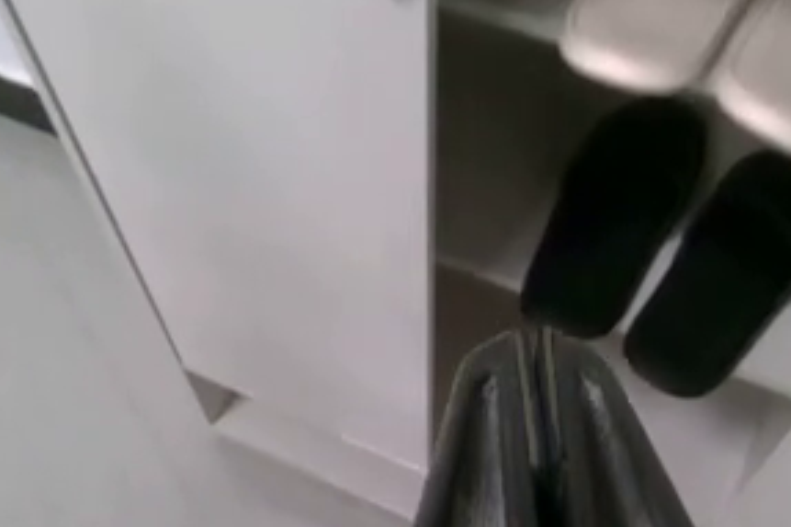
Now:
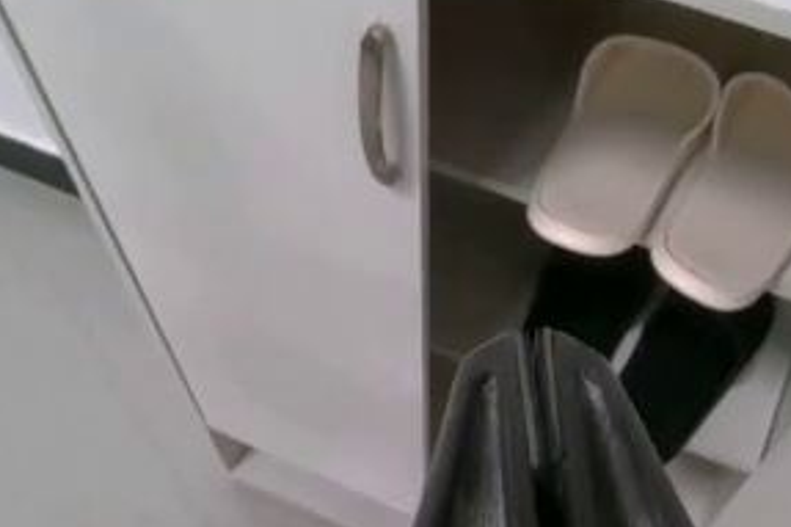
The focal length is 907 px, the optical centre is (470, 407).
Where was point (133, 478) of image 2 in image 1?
[105, 434]
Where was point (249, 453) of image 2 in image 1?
[234, 402]
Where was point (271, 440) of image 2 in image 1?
[259, 386]
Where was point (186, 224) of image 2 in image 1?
[145, 80]
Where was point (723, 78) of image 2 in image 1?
out of view
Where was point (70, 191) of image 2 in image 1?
[42, 128]
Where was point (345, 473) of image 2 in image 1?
[339, 418]
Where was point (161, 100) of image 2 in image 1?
out of view
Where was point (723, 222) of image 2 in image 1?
out of view
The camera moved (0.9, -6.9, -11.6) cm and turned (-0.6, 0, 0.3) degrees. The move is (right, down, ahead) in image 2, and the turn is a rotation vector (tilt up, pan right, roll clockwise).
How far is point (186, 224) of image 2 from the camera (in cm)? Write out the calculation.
Match in image 1: (145, 80)
Lens distortion: small
Without the rotation = (145, 80) rotated by (0.6, 0, -0.3) degrees = (142, 71)
Disparity in y = 71 - 224 = -153 px
Pixels from centre = 71 - 407 = -336 px
Depth = (focal length * move down - pixels from centre * move ahead) / disparity = (907 * (-6.9) - (-336) * (-11.6)) / (-153) = (-6258.3 - 3897.6) / (-153) = -10155.9 / (-153) = 66.4 cm
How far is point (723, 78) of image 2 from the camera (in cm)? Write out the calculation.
Match in image 1: out of view, so can't triangulate
Depth: about 64.0 cm
